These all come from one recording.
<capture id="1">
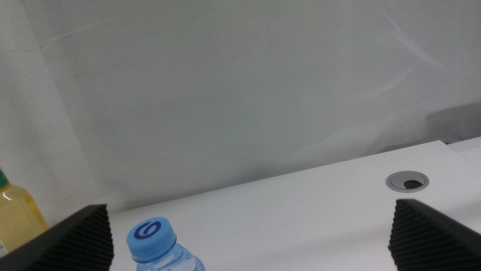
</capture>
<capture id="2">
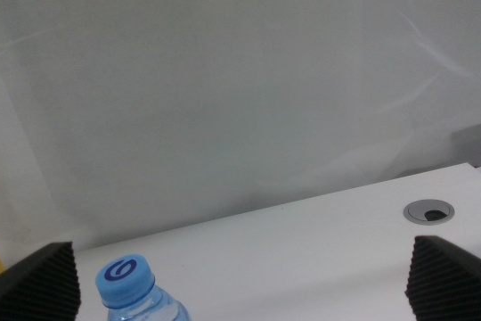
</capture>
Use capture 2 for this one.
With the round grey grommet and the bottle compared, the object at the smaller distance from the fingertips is the bottle.
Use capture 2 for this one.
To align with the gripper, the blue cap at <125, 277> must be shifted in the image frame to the right.
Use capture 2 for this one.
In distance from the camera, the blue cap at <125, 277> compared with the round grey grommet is closer.
